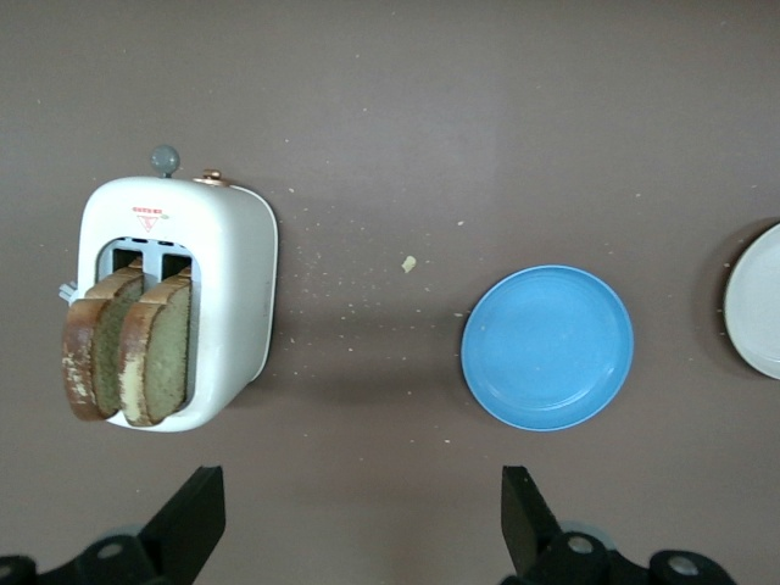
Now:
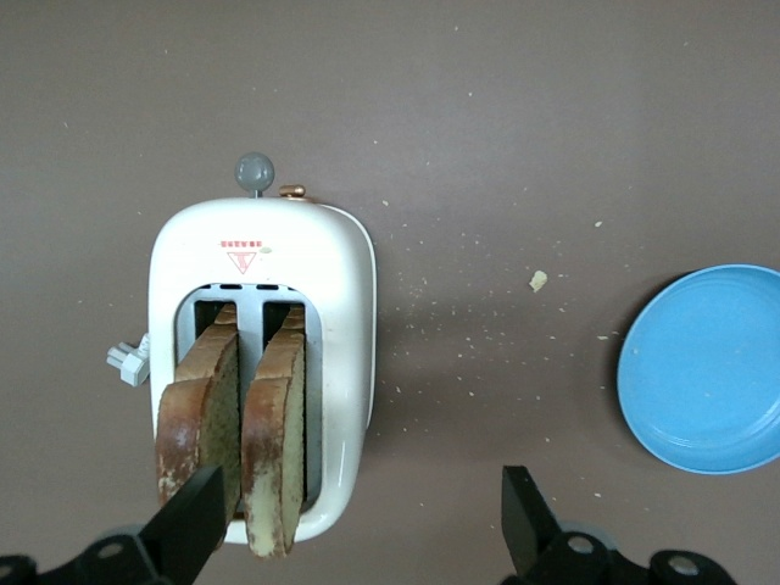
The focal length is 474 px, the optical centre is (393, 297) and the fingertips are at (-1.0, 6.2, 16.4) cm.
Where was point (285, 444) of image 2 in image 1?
[154, 347]
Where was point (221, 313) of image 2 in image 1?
[135, 260]
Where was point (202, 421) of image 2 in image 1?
[97, 325]
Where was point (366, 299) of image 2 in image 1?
[245, 261]
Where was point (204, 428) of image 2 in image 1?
[98, 330]
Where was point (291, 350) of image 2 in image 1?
[173, 288]
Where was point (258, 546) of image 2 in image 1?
[129, 412]
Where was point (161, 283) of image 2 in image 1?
[89, 234]
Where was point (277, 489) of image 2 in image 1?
[141, 372]
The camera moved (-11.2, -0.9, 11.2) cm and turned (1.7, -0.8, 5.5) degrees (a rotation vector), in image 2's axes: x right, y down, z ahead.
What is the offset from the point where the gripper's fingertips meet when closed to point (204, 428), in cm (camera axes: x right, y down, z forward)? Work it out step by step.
In image 1: (98, 330)
Lens distortion: small
Corrected for the turn = (98, 330) rotated by (-1.7, 0.8, -5.5) degrees = (111, 372)
Shift in x = 111 - 204 = -93 px
Pixels from centre = 111 - 393 = -282 px
Depth = (focal length * move right - pixels from centre * move ahead) / shift = (474 * (-11.2) - (-282) * 11.2) / (-93) = (-5308.8 - (-3158.4)) / (-93) = -2150.4 / (-93) = 23.1 cm
Right of the camera = (x - centre x) * depth / focal length = (204 - 393) * 23.1 / 474 = -9.2 cm
Down from the camera = (y - centre y) * depth / focal length = (428 - 297) * 23.1 / 474 = 6.4 cm
From the fingertips = (right, down, depth) - fingertips = (-9.2, 6.4, 23.1) - (-1.0, 6.2, 16.4) = (-8.2, 0.2, 6.7) cm
If I closed now, would that point be between the fingertips? no
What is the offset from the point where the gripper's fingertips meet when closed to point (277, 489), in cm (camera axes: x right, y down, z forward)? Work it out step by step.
In image 1: (141, 372)
Lens distortion: small
Corrected for the turn = (141, 372) rotated by (-1.7, 0.8, -5.5) degrees = (157, 409)
Shift in x = 157 - 277 = -120 px
Pixels from centre = 157 - 393 = -236 px
Depth = (focal length * move right - pixels from centre * move ahead) / shift = (474 * (-11.2) - (-236) * 11.2) / (-120) = (-5308.8 - (-2643.2)) / (-120) = -2665.6 / (-120) = 22.2 cm
Right of the camera = (x - centre x) * depth / focal length = (277 - 393) * 22.2 / 474 = -5.4 cm
Down from the camera = (y - centre y) * depth / focal length = (489 - 297) * 22.2 / 474 = 9.0 cm
From the fingertips = (right, down, depth) - fingertips = (-5.4, 9.0, 22.2) - (-1.0, 6.2, 16.4) = (-4.4, 2.8, 5.8) cm
If I closed now, would that point be between the fingertips? no
